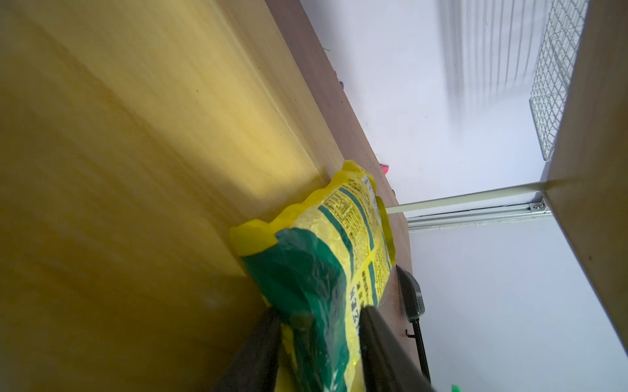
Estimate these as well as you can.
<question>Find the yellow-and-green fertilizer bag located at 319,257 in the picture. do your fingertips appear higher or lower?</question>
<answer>lower</answer>
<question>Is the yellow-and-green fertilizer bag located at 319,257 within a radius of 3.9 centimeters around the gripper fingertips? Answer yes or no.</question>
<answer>yes</answer>
